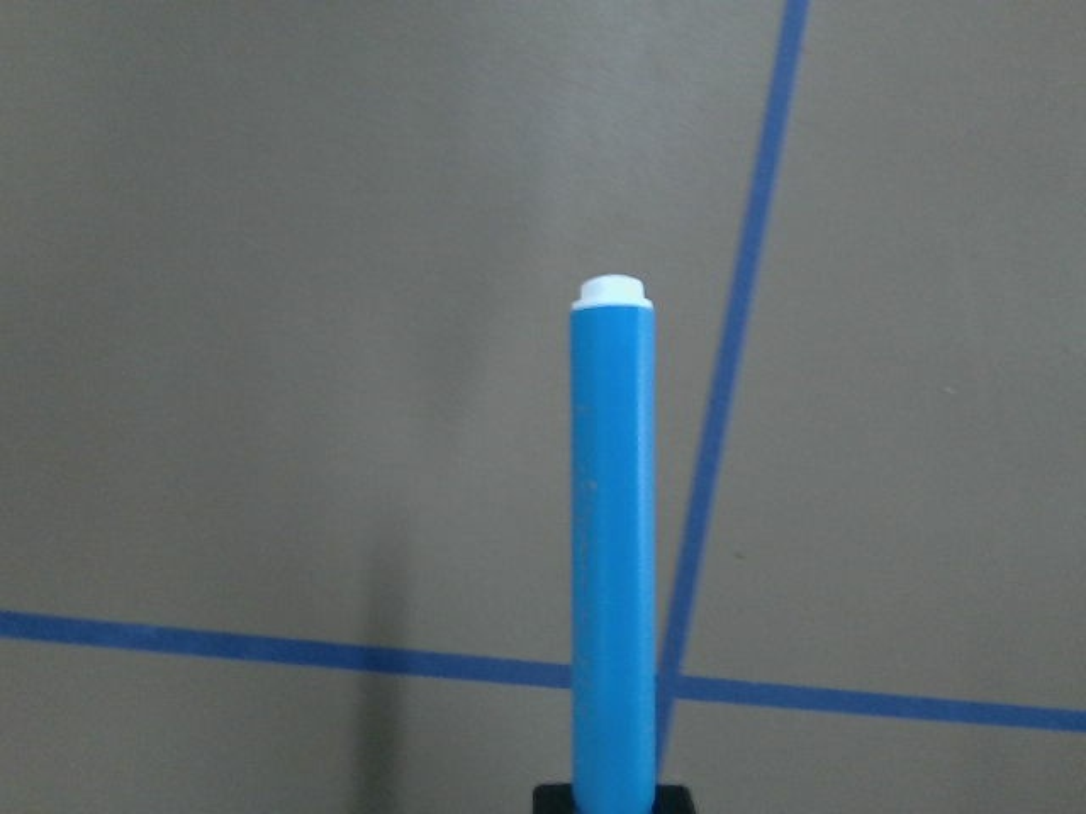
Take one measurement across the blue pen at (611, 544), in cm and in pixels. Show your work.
Actual size: about 1.5 cm
Edges: (572, 544), (654, 544)
Size in the image = 654 - 572 = 82 px
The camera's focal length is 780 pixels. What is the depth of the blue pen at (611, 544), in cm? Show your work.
Distance from the camera = focal length * actual size / size in the image = 780 * 1.5 / 82 = 14.3 cm
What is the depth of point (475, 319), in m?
0.32
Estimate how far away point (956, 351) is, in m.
0.35
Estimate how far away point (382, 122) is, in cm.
30.7
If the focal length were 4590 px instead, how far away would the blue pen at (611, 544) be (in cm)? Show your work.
Distance from the camera = focal length * actual size / size in the image = 4590 * 1.5 / 82 = 84.0 cm
